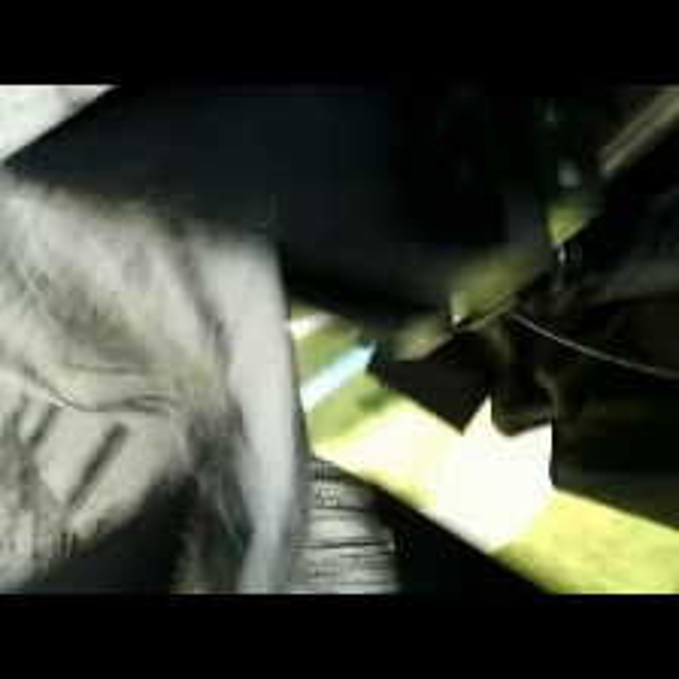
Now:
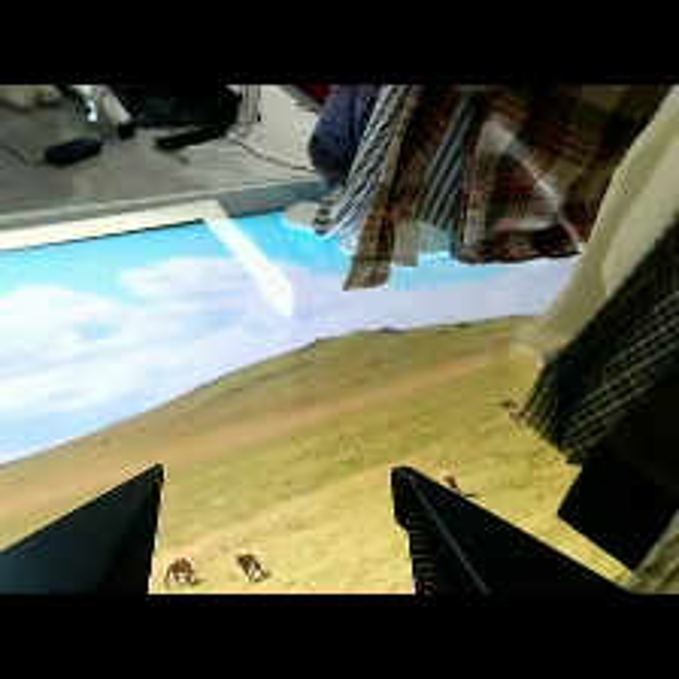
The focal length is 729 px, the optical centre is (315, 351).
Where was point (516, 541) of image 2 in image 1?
on the gripper
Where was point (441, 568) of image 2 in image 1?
on the gripper
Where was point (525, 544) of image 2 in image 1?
on the gripper
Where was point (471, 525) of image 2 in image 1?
on the gripper
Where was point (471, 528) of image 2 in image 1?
on the gripper
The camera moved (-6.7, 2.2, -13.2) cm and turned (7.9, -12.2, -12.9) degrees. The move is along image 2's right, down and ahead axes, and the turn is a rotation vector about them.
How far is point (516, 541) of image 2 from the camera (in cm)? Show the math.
In image 1: it moves with the camera, so can't triangulate
Depth ≈ 12.6 cm
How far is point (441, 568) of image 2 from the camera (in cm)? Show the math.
In image 1: it moves with the camera, so can't triangulate
Depth ≈ 14.0 cm
